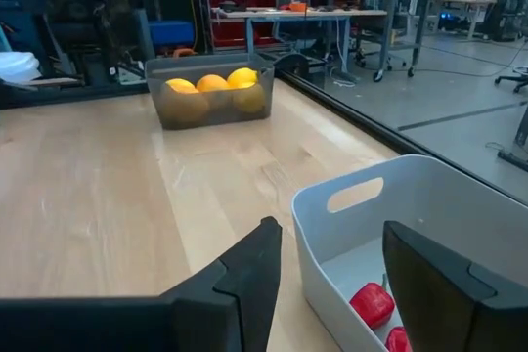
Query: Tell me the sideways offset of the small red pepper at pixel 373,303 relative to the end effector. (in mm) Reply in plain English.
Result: I need to move sideways to line up with the small red pepper at pixel 373,303, and the move is 33mm right.
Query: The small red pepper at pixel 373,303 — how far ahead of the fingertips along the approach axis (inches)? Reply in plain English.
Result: Projected onto the approach axis, the distance from the fingertips to the small red pepper at pixel 373,303 comes to 3in.
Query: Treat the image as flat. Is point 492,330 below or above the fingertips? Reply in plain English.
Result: Point 492,330 appears below the fingertips in the image.
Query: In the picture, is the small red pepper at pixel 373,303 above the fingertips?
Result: No.
